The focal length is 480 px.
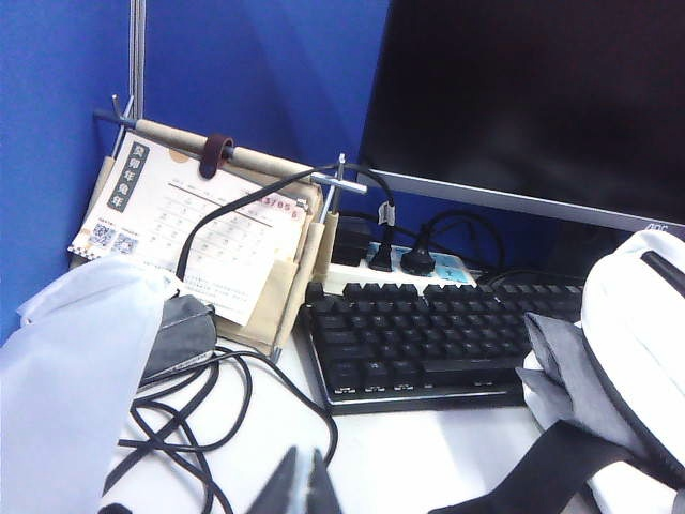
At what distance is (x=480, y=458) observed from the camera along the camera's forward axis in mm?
344

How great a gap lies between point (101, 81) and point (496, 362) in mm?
407

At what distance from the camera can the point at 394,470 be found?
0.320 m

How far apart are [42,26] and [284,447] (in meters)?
0.306

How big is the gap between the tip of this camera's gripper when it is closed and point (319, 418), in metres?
0.266

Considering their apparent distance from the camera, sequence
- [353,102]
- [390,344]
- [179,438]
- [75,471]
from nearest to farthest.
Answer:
[75,471] → [179,438] → [390,344] → [353,102]

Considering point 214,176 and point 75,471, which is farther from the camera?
point 214,176

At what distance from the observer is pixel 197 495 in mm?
277

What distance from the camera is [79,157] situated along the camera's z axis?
39.4 centimetres

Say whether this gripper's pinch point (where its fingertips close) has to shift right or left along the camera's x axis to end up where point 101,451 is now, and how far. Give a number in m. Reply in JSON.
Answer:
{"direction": "left", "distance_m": 0.122}

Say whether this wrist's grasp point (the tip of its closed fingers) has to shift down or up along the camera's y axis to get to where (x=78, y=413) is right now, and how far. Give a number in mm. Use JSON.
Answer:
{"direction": "down", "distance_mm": 47}

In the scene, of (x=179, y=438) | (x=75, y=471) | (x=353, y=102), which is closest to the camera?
(x=75, y=471)

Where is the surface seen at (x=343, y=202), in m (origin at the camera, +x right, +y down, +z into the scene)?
(-0.010, -0.064, 0.559)

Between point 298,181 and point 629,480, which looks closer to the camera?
point 629,480

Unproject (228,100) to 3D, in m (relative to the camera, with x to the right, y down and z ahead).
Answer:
(-0.137, -0.176, 0.543)

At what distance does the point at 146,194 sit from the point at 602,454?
37.8cm

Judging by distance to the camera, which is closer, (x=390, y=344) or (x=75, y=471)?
(x=75, y=471)

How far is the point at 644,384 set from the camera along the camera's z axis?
29.1cm

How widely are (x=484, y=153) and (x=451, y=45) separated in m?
0.102

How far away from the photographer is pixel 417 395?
36.8 centimetres

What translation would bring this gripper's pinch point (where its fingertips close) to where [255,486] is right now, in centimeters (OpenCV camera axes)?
(-4.8, 9.8, 19.5)

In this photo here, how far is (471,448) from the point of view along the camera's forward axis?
35.0 centimetres

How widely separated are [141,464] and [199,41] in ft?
1.371

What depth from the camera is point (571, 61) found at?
0.424 meters

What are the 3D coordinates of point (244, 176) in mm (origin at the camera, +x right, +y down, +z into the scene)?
(-89, -69, 406)

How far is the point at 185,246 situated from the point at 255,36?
0.875 feet

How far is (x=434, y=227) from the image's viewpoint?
1.920 feet
